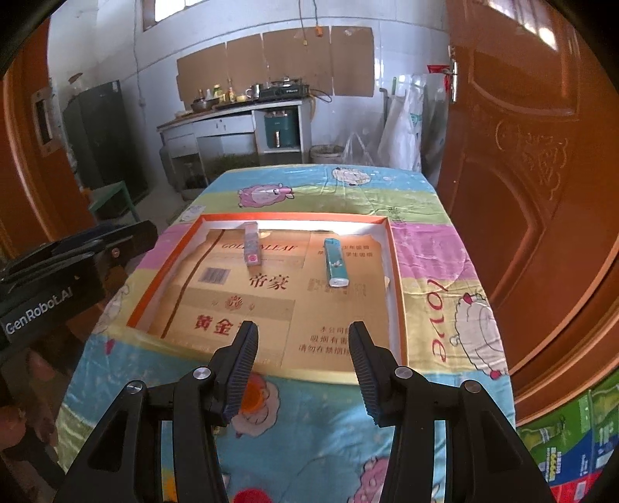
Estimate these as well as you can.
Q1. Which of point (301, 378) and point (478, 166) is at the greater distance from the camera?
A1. Point (478, 166) is further.

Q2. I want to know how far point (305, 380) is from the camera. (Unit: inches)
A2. 7.8 in or so.

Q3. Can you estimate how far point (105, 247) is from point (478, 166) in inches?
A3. I'd say 34.1 in.

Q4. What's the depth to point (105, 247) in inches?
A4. The depth is 3.4 in.

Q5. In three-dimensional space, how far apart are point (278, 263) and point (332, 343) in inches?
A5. Best guess: 5.1 in.

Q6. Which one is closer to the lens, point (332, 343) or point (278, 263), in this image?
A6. Point (332, 343) is nearer.

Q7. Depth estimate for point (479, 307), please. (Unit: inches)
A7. 9.3 in or so.

